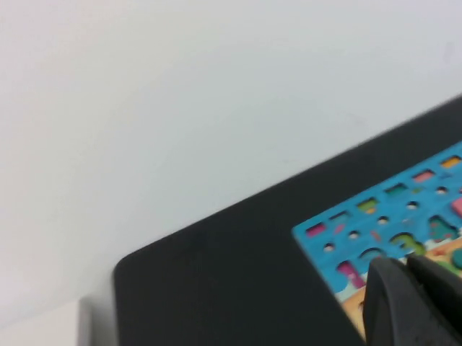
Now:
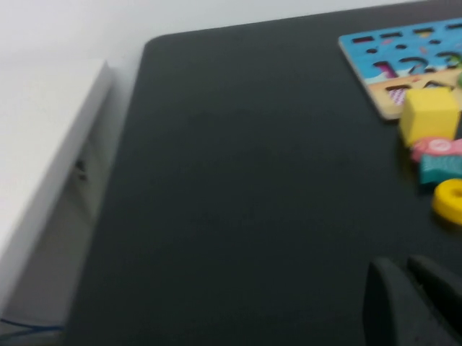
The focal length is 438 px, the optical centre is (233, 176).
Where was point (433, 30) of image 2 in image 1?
[376, 201]
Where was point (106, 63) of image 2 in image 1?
[81, 301]
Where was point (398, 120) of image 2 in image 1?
out of view
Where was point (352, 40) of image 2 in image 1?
[306, 232]
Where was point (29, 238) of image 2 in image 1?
out of view
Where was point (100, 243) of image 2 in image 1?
out of view
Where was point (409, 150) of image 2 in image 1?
out of view
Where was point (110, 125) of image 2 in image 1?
[100, 344]
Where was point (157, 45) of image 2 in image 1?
[124, 276]
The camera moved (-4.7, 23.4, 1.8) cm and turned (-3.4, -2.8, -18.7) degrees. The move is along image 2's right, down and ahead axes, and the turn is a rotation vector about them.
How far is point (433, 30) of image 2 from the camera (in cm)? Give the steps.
In image 1: (376, 201)
Lens distortion: small
Corrected for the turn = (376, 201) rotated by (3.4, 2.8, 18.7) degrees = (387, 224)
Parallax in y = 224 - 30 = 194 px
Pixels from centre = 224 - 176 = 48 px
Depth = (focal length * move down - pixels from centre * move ahead) / parallax = (438 * 23.4 - 48 * 1.8) / 194 = (10249.2 - 86.4) / 194 = 10162.8 / 194 = 52.4 cm
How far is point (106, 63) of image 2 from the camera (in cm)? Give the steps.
In image 1: (81, 301)
Lens distortion: small
Corrected for the turn = (81, 301) rotated by (3.4, 2.8, 18.7) degrees = (79, 222)
Parallax in y = 222 - 63 = 159 px
Pixels from centre = 222 - 176 = 46 px
Depth = (focal length * move down - pixels from centre * move ahead) / parallax = (438 * 23.4 - 46 * 1.8) / 159 = (10249.2 - 82.8) / 159 = 10166.4 / 159 = 63.9 cm
